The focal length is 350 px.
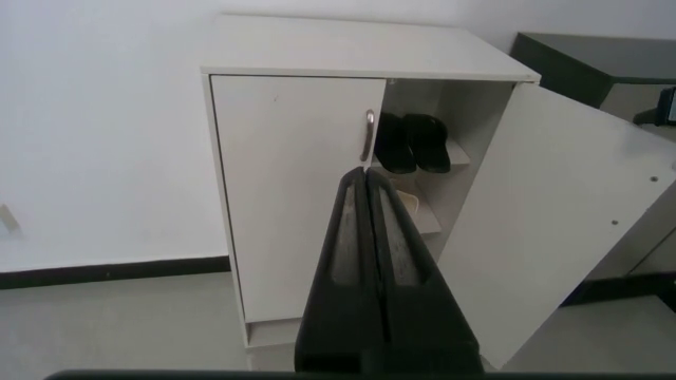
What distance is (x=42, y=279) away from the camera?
1.093 metres

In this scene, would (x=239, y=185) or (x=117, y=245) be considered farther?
(x=117, y=245)

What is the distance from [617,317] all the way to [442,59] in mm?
1305

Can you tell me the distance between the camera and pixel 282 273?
0.811 meters

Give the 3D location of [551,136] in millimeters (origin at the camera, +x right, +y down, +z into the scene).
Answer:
(377, -101, 607)

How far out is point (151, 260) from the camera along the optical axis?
1.125 meters

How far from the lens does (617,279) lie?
1.271 m

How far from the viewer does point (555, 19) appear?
0.855m

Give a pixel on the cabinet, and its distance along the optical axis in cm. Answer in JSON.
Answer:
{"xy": [296, 157], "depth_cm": 60.6}

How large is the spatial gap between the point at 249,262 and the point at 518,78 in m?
0.627

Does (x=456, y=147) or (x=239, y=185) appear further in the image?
(x=456, y=147)

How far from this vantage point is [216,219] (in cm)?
105.2

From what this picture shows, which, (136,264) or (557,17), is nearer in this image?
(557,17)

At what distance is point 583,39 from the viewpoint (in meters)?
0.856

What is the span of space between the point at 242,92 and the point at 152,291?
903 millimetres

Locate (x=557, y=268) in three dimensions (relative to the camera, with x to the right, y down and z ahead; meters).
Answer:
(0.423, 0.143, 0.665)

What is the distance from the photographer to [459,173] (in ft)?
2.750

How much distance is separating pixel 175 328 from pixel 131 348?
0.123 metres
